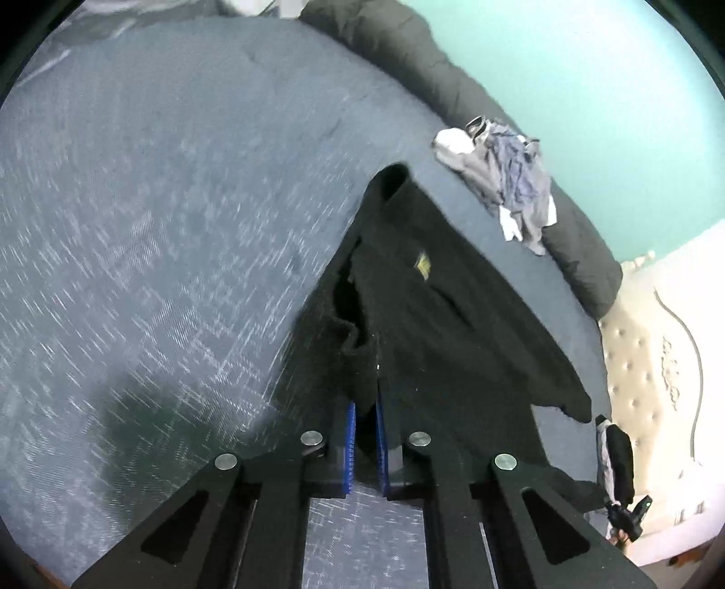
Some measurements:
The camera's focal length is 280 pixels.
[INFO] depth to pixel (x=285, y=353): 18.5 centimeters
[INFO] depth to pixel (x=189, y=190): 17.2 centimeters
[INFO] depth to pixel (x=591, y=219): 103.3 centimeters
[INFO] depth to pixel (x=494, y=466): 6.3 centimeters
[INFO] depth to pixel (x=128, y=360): 11.3 centimeters
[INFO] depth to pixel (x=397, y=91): 60.1 centimeters
